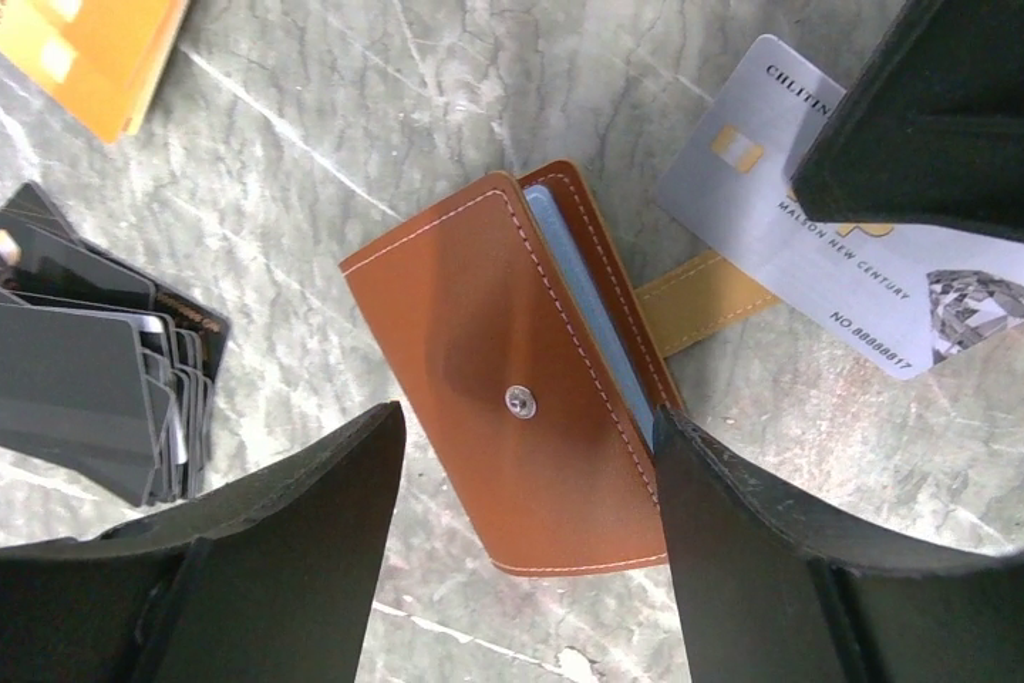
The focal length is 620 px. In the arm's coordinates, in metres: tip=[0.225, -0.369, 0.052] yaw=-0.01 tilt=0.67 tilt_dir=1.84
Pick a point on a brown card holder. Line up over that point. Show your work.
Brown card holder: at (475, 320)
Where the gripper would land: (528, 415)
Gap right in the picture: about -0.012 m
Gap up in the picture: about 0.023 m
Picture right, in the arm's axes = (cos(yaw), sin(yaw)) = (cos(-0.01), sin(-0.01)) = (1.000, -0.010)
Picture up, in the arm's axes = (-sin(yaw), cos(yaw)) = (0.010, 1.000)
Move = gap right * picture right + gap up * picture up = -0.012 * (1.000, -0.010) + 0.023 * (0.010, 1.000) = (-0.012, 0.023) m
Target = tip + move = (0.225, -0.369) + (-0.012, 0.023) = (0.213, -0.346) m
Length of the move = sqrt((-0.012)^2 + 0.023^2) = 0.026 m
Already lined up (within 0.02 m)? 0.026 >= 0.02, so no
